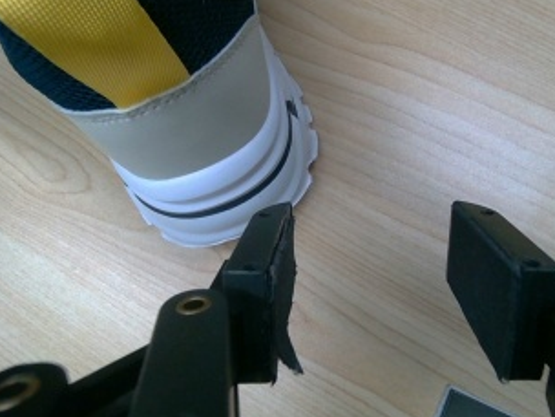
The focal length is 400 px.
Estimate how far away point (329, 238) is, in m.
0.170
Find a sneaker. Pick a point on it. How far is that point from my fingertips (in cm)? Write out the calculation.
Where the fingertips would meet: at (370, 227), depth ≈ 11.2 cm
Sneaker: at (150, 59), depth ≈ 8.9 cm
Forward = object depth - fingertip depth = 8.9 - 11.2 = -2.3 cm
Right of the fingertips ≈ -5.1 cm
Down from the fingertips ≈ -3.9 cm
Distance = √(forward² + right² + down²) = √((-2.3)² + (-5.1)² + (-3.9)²) = 6.8 cm
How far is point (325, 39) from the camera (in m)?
0.192
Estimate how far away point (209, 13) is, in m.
0.101
